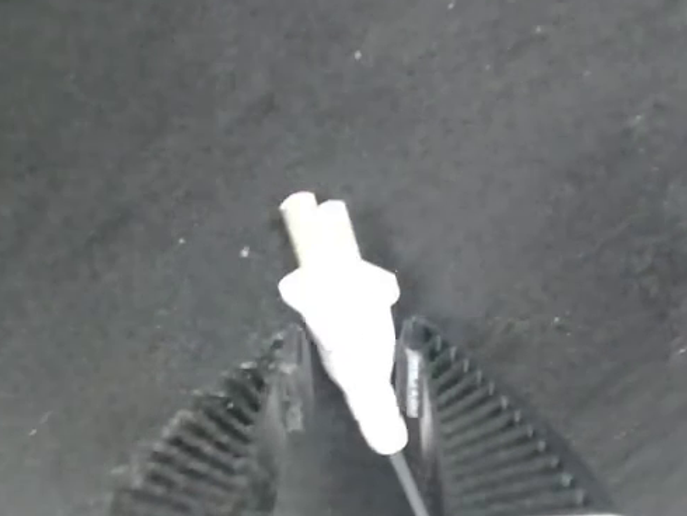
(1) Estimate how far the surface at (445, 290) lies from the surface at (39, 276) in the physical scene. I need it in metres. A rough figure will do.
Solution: Approx. 0.08 m.
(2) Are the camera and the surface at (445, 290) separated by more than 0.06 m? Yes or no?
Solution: Yes.
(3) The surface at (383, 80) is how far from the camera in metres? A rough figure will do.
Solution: Approx. 0.12 m.
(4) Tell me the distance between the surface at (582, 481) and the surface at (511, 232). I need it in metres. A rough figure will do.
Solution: Approx. 0.06 m.
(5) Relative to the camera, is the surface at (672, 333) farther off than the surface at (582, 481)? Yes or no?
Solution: Yes.
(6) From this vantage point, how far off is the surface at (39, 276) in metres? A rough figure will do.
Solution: Approx. 0.12 m.
